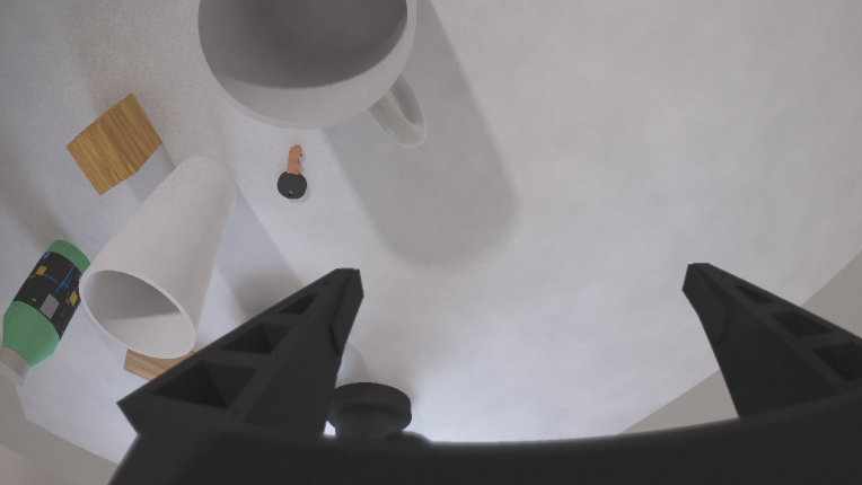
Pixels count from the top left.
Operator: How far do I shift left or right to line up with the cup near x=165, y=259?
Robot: 15.3cm to the left
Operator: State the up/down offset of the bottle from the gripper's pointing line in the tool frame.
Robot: 8.8cm down
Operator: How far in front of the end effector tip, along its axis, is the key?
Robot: 15.5cm
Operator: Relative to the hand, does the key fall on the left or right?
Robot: Left
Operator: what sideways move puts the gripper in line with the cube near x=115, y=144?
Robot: 21.0cm to the left
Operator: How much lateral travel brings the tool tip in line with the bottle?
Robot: 33.0cm to the left
